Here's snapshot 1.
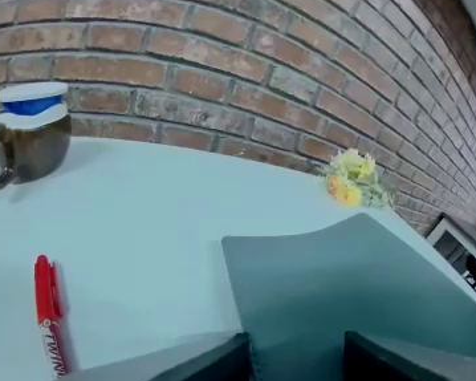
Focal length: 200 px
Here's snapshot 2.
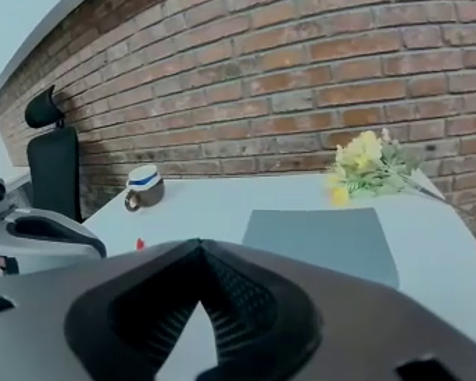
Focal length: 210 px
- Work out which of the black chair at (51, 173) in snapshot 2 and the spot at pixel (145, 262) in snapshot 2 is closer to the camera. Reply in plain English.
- Pretty sure it's the spot at pixel (145, 262) in snapshot 2.
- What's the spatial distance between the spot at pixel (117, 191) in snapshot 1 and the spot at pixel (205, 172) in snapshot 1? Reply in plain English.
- ~0.118m
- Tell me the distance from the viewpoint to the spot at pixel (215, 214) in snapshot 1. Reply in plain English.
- It's 0.206m away.
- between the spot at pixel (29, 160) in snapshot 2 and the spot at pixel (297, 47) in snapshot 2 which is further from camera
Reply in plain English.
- The spot at pixel (29, 160) in snapshot 2 is deeper.
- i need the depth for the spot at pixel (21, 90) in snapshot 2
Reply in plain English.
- Close to 0.833m.
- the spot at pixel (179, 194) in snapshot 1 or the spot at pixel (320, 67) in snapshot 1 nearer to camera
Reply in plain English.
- The spot at pixel (179, 194) in snapshot 1 is closest.
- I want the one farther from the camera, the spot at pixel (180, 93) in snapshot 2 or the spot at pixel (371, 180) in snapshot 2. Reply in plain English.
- the spot at pixel (180, 93) in snapshot 2
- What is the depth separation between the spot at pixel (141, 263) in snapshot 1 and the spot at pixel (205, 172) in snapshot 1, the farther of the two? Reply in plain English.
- My estimate is 0.154m.
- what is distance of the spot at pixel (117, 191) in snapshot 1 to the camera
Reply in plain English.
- 0.202m from the camera.
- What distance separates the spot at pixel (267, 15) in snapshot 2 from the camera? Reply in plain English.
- The depth is 0.414m.
